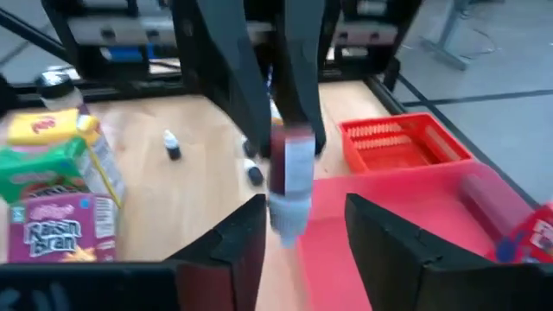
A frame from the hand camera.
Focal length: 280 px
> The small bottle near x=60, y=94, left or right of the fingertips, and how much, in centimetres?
Left: 32.5cm.
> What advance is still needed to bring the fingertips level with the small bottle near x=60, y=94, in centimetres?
About 30.9cm.
